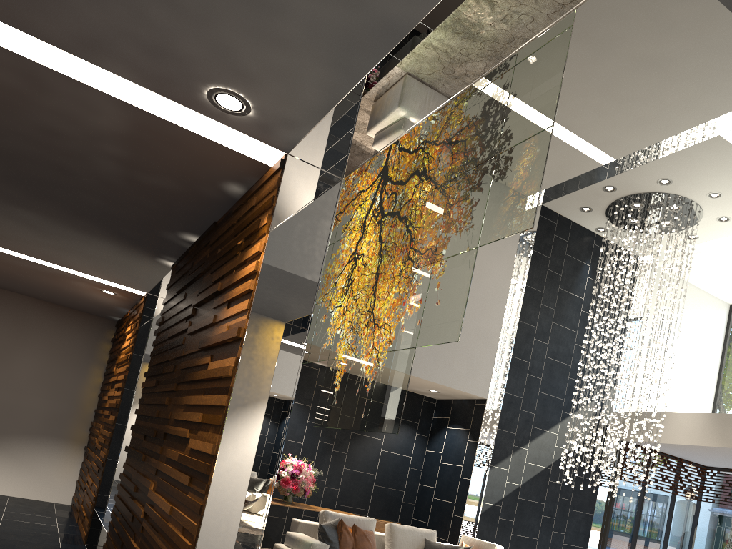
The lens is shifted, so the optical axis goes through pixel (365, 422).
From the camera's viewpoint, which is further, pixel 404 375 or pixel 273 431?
pixel 404 375

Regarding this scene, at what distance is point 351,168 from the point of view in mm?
2979

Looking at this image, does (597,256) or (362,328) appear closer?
(362,328)

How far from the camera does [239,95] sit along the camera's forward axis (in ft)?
8.40

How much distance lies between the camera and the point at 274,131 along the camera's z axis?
279 cm

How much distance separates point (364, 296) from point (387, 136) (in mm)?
2175

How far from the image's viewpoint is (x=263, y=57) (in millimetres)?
2281

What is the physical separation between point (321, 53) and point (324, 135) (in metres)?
0.54

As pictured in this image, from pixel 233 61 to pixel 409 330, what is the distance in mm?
2036

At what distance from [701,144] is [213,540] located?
740 cm

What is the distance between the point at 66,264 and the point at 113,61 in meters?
4.24

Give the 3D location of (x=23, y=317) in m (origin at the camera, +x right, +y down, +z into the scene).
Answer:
(-4.83, -1.48, 8.68)

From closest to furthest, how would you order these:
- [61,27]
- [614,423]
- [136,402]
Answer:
[61,27], [136,402], [614,423]

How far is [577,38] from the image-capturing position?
602 cm

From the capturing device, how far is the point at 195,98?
2656mm

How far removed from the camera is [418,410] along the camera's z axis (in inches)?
395

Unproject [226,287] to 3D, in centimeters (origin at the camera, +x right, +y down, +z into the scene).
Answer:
(-76, -74, 337)

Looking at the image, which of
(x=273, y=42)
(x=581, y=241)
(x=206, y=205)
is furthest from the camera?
(x=581, y=241)

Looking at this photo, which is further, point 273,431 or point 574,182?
point 574,182

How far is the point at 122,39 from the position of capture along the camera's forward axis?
2.35m

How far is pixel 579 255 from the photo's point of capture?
32.3 feet

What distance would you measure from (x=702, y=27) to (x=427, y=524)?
271 inches

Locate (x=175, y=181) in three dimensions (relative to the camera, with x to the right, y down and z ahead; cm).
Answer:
(-111, -140, 359)
